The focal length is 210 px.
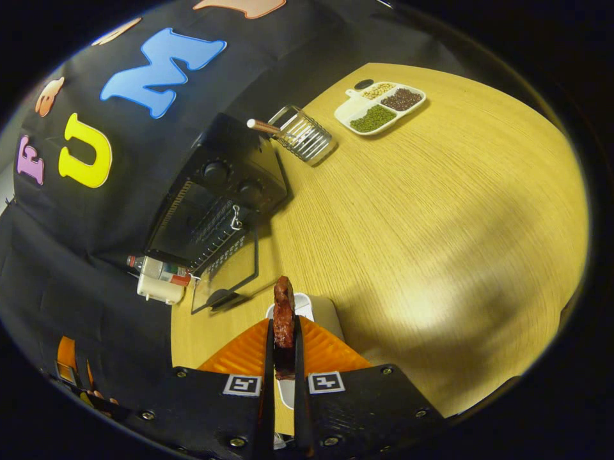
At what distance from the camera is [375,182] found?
0.787 ft

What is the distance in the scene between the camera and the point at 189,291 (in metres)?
0.56

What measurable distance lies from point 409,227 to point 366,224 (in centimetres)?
5.2

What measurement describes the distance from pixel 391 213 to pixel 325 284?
0.386 feet

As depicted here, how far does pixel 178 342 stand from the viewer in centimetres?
49.5

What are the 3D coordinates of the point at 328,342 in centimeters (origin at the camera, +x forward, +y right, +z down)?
(10.0, 1.4, 7.2)

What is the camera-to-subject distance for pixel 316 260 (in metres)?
0.26

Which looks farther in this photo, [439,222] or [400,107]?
[400,107]

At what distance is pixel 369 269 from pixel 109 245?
1.12 meters

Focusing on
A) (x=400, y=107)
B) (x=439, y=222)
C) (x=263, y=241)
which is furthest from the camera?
(x=263, y=241)

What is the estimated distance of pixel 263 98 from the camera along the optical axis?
17.36 inches

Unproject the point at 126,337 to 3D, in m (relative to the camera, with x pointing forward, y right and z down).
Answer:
(0.636, -0.970, 0.684)

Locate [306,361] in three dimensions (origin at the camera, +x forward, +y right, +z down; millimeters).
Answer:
(80, 2, 73)

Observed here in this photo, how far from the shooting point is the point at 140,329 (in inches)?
28.88

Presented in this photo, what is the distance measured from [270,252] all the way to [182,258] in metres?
0.23

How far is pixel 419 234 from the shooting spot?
17.6 cm

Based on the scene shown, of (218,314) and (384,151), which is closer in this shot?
(384,151)

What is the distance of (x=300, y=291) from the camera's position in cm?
25.0

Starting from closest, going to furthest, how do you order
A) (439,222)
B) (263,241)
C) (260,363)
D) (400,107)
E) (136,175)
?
(260,363)
(439,222)
(400,107)
(263,241)
(136,175)

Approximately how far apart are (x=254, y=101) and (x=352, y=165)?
0.39 metres

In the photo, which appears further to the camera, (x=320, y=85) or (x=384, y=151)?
(x=320, y=85)

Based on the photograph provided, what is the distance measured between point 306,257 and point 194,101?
55.4cm

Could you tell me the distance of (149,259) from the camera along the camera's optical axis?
0.43 meters
